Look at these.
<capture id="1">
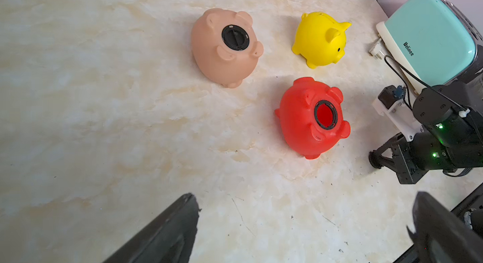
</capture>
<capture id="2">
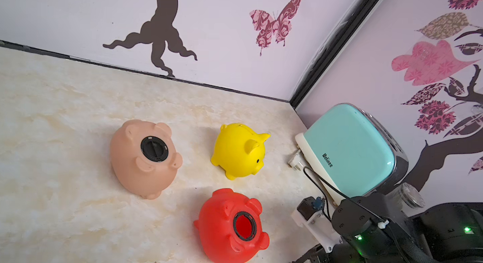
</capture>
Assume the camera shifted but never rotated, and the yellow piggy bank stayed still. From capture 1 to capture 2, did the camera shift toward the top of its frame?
yes
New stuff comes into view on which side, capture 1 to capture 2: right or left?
right
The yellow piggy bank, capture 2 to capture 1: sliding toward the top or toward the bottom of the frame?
toward the top
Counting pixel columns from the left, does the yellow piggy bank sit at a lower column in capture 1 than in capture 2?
no
